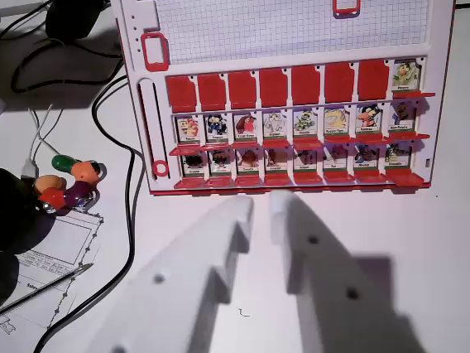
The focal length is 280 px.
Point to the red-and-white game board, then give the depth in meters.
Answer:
(286, 89), 0.284 meters

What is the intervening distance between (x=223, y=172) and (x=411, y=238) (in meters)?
0.21

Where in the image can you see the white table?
(467, 255)

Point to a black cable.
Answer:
[128,196]

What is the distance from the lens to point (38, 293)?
315 millimetres

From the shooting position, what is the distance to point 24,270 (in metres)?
0.33

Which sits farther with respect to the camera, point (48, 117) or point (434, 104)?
point (48, 117)

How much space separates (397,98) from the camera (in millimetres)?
276

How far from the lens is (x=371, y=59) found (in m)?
0.27

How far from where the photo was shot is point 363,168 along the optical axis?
1.017ft

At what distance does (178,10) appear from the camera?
271 mm

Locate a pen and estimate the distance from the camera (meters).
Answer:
[46, 286], 0.317 meters

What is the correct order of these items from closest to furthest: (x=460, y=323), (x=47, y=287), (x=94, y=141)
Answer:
(x=460, y=323) < (x=47, y=287) < (x=94, y=141)

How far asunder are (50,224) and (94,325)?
0.13m

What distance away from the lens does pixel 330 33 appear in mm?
265

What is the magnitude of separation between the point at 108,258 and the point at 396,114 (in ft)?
1.12

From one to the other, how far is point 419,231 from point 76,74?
0.52 metres

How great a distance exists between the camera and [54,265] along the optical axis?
0.33 meters

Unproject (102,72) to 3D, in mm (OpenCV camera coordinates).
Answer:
(-209, -164, 450)

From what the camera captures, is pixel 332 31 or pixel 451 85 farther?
pixel 451 85

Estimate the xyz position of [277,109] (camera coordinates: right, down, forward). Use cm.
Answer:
(4.4, -7.0, 29.3)
